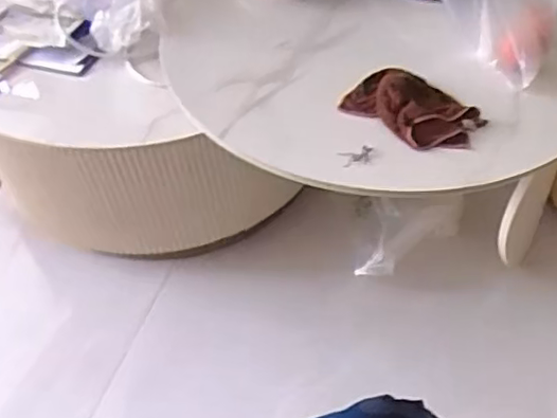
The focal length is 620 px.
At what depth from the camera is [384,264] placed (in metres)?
1.203

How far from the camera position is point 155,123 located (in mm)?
1090

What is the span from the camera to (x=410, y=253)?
4.151 ft

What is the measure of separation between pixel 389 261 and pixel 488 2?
52.2cm

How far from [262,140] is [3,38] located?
1.922 feet

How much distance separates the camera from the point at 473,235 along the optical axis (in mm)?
1270

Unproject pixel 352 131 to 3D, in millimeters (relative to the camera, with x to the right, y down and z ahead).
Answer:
(110, -115, 921)

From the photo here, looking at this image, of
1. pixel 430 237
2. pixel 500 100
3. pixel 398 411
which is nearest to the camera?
pixel 398 411

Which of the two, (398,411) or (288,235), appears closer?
(398,411)

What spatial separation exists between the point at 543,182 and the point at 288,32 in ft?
1.884

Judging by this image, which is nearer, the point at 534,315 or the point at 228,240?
the point at 534,315

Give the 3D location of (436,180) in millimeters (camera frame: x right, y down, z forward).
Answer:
(219, -39, 839)

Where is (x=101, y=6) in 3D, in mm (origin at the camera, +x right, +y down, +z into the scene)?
(-292, -351, 1160)

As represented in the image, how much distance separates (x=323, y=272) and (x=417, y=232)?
208 millimetres

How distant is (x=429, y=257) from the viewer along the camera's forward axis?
4.171ft

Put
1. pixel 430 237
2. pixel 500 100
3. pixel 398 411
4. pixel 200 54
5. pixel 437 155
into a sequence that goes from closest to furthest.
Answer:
pixel 398 411 → pixel 437 155 → pixel 500 100 → pixel 200 54 → pixel 430 237

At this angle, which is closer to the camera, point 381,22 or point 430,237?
point 381,22

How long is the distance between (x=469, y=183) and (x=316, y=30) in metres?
0.448

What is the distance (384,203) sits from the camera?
1.232 metres

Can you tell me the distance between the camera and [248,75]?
40.83 inches

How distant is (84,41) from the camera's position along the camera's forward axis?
4.076ft

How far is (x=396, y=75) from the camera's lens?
975mm

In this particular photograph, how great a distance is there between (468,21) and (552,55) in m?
0.154
